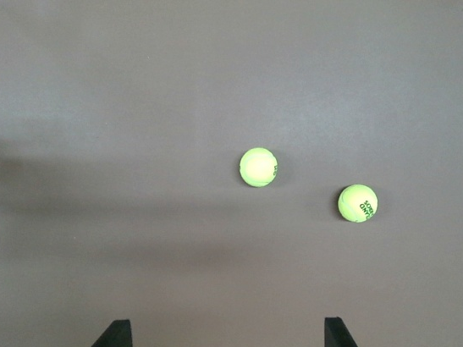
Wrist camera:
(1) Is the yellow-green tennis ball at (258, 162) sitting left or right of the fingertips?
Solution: Right.
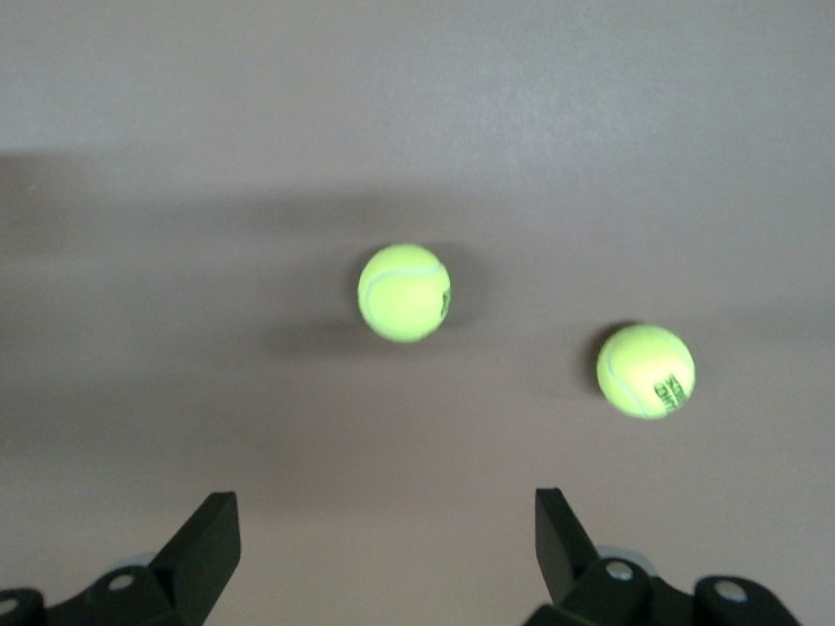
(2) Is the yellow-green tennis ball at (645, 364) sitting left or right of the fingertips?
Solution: Right.
